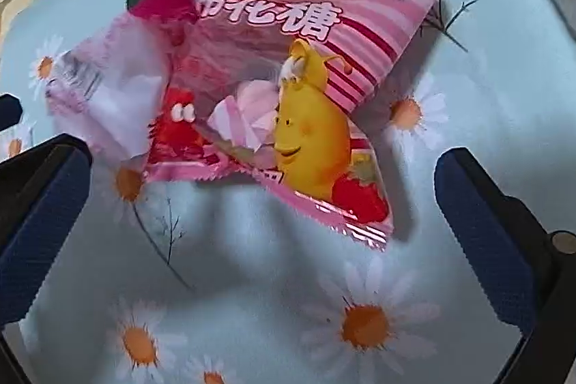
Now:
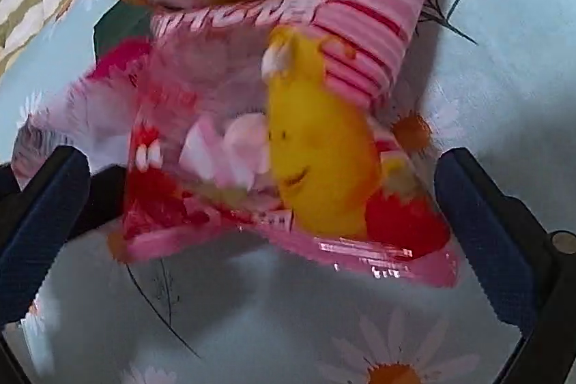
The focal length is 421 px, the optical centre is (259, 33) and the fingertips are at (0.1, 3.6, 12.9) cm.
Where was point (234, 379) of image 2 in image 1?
[222, 313]
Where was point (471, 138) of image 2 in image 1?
[452, 126]
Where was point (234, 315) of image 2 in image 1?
[230, 252]
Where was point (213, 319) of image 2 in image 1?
[210, 255]
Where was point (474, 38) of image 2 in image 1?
[466, 48]
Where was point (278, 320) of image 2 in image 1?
[270, 258]
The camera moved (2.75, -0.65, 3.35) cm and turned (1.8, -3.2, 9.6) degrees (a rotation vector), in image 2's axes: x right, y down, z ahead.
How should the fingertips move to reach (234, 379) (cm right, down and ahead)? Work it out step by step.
Match in image 1: (222, 313)
Lens distortion: too large to triangulate
Depth ~ 14.0 cm
Right of the camera ~ -1.1 cm
Down from the camera ~ 15.4 cm
From the fingertips = (right, down, depth) - fingertips = (-1.1, 15.4, 14.0) - (0.1, 3.6, 12.9) = (-1.2, 11.8, 1.1) cm
Between the fingers? no
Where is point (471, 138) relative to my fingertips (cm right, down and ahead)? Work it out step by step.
Match in image 1: (452, 126)
Lens distortion: too large to triangulate
Depth ~ 14.0 cm
Right of the camera ~ 8.0 cm
Down from the camera ~ 3.9 cm
From the fingertips = (right, down, depth) - fingertips = (8.0, 3.9, 14.0) - (0.1, 3.6, 12.9) = (7.9, 0.3, 1.1) cm
Between the fingers? no
